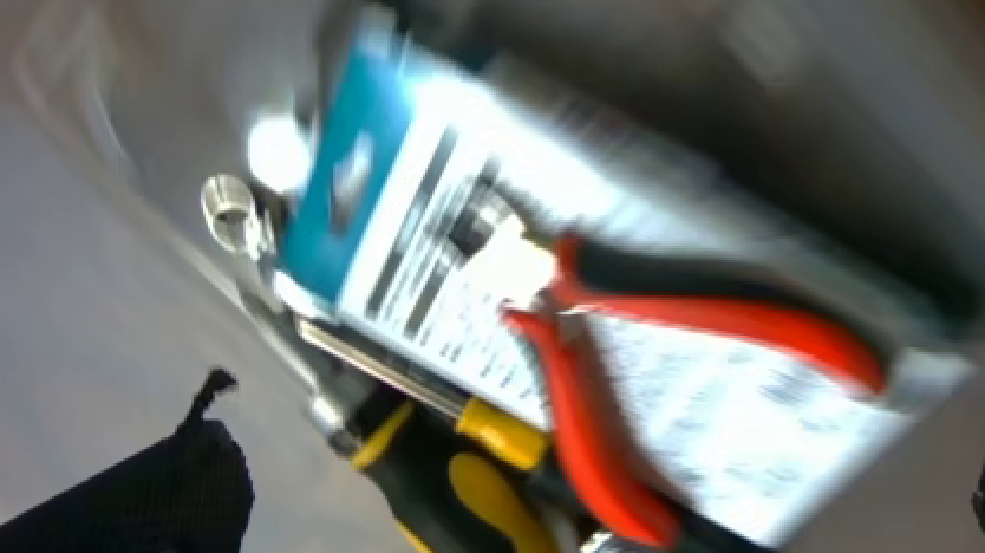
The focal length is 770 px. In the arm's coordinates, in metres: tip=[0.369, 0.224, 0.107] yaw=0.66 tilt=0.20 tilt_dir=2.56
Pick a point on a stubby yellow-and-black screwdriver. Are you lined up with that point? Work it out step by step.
Stubby yellow-and-black screwdriver: at (468, 523)
Where the gripper would land: (634, 258)
Offset right in the picture ≈ -0.046 m
Offset up in the picture ≈ -0.080 m
Picture right, in the arm's axes = (cos(yaw), sin(yaw)) = (cos(0.66), sin(0.66)) = (0.790, 0.613)
Picture up, in the arm's axes = (-sin(yaw), cos(yaw)) = (-0.613, 0.790)
Move = offset right * picture right + offset up * picture up = -0.046 * (0.790, 0.613) + (-0.080) * (-0.613, 0.790) = (0.013, -0.091) m
Target = tip + move = (0.369, 0.224) + (0.013, -0.091) = (0.382, 0.133) m
Length of the move = sqrt(0.013^2 + (-0.091)^2) = 0.092 m
Lined up (within 0.02 m)? 0.092 >= 0.02, so no
